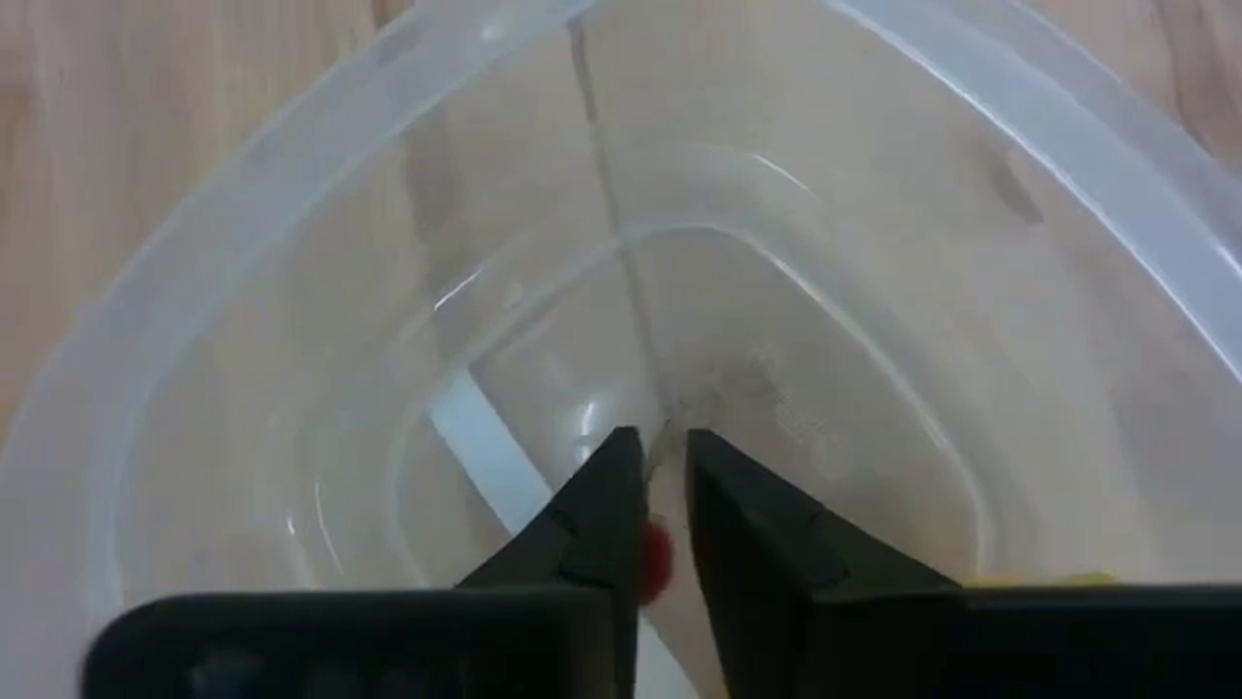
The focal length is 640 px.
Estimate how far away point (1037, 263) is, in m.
0.13
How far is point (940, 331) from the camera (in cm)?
13.1
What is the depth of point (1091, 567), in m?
0.12
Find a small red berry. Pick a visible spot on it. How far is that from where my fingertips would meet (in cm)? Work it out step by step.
Where the fingertips would meet: pixel (679, 455), depth ≈ 10.9 cm
Small red berry: pixel (660, 556), depth ≈ 13.0 cm
Ahead = object depth − fingertip depth = 13.0 − 10.9 = 2.1 cm
Right of the fingertips ≈ -0.2 cm
Down from the fingertips ≈ 2.4 cm
Straight-line distance = √(ahead² + right² + down²) = √(2.1² + (-0.2)² + 2.4²) = 3.2 cm
